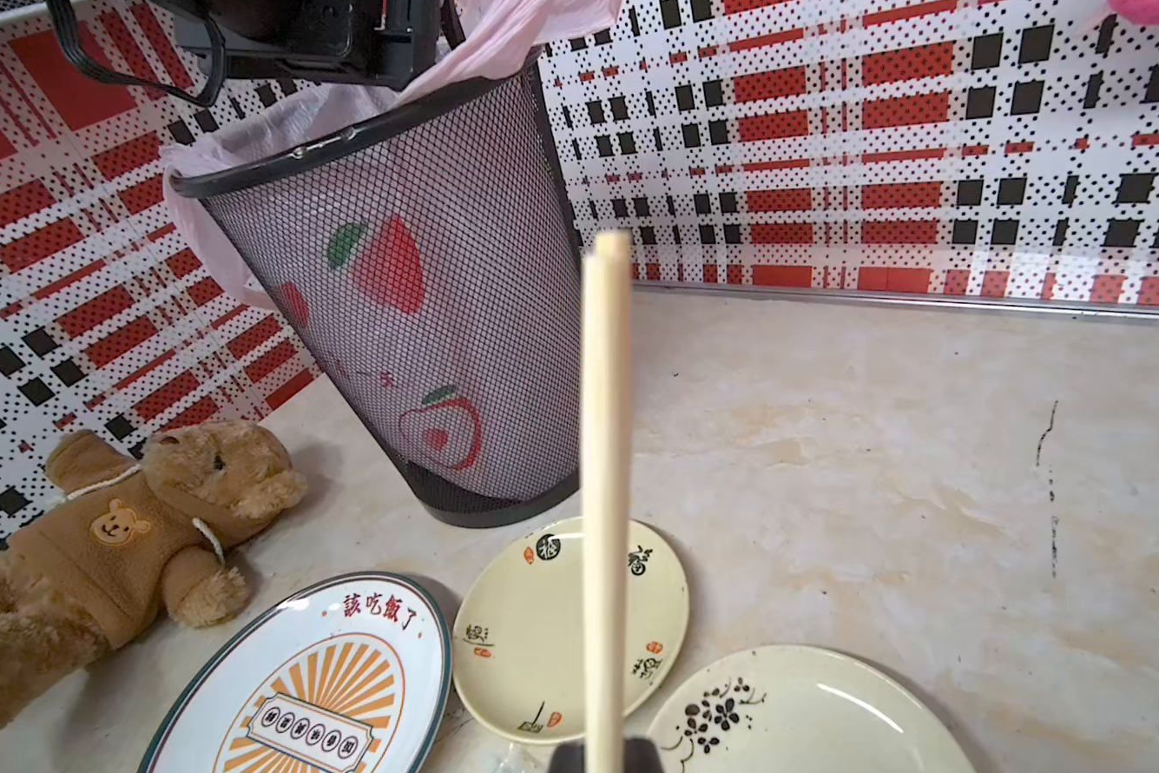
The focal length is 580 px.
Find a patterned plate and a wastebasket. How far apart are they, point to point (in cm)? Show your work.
Patterned plate: pixel (289, 745), depth ≈ 36.1 cm
Wastebasket: pixel (398, 227), depth ≈ 31.1 cm
Offset in the image plane ≈ 29.3 cm
Depth offset = 36.1 - 31.1 = 5.0 cm
Straight-line distance = √(offset in the image plane² + depth offset²) = √(29.3² + 5.0²) = 29.7 cm
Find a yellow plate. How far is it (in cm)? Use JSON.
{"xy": [520, 680], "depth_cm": 35.5}
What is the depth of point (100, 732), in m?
0.418
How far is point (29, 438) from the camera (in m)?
0.581
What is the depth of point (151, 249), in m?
0.626
